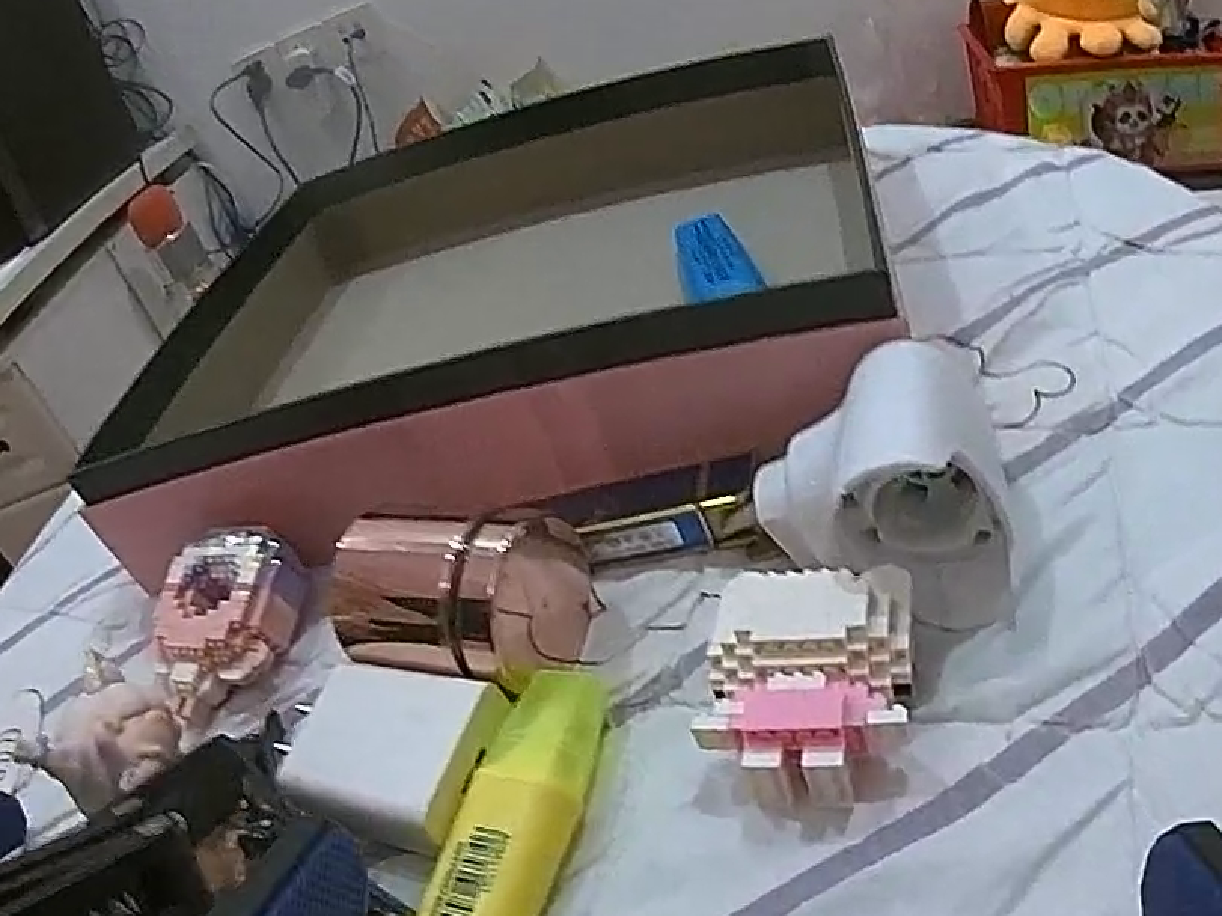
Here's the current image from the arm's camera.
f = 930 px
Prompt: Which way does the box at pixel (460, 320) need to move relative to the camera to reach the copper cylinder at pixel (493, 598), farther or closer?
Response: Closer.

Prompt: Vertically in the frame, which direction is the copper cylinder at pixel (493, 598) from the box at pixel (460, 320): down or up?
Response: Down.

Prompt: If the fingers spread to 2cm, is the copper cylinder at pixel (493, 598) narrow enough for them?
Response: Nope.

